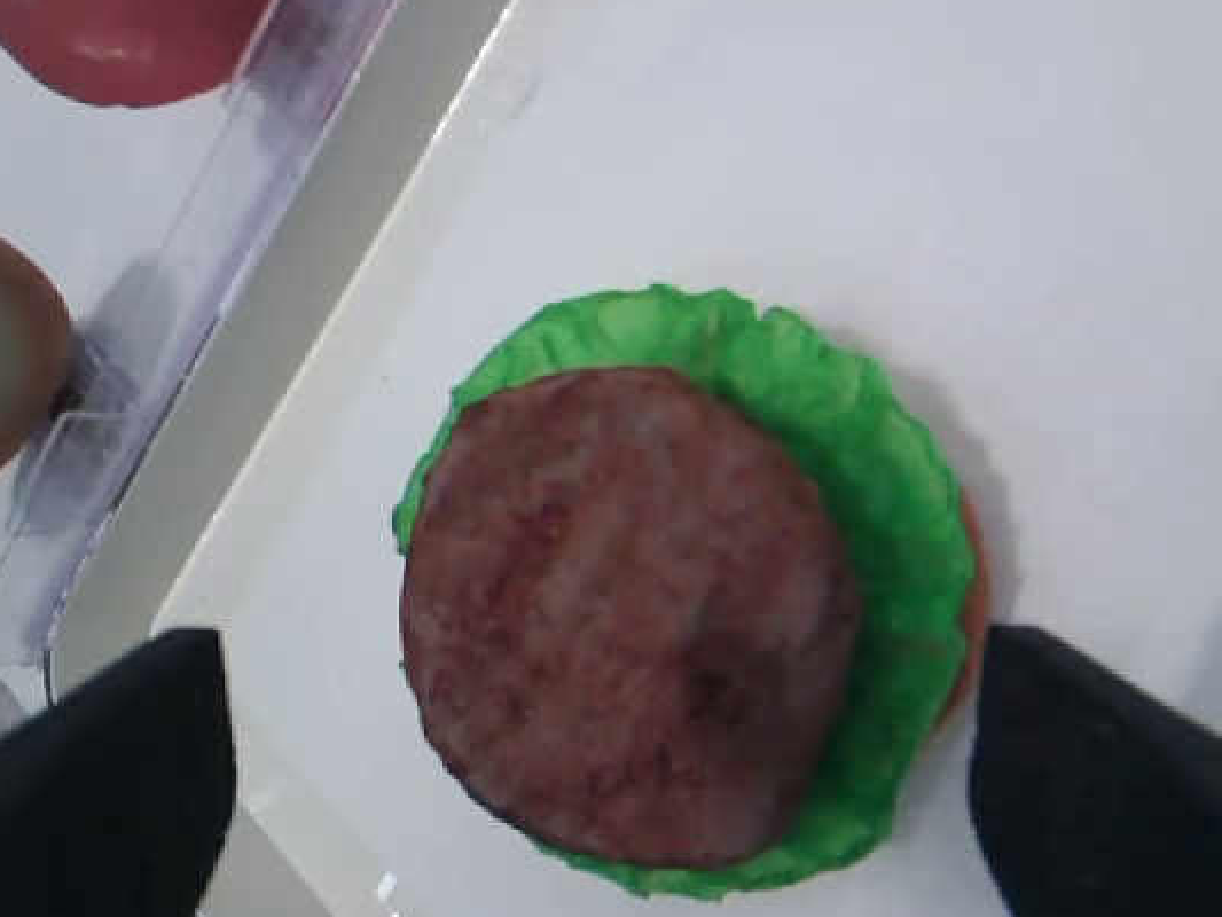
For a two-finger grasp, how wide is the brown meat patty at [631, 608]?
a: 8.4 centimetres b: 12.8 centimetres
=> a
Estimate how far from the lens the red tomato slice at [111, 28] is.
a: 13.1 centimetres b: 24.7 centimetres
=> b
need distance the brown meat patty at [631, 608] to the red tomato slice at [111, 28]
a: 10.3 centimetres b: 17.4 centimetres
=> b
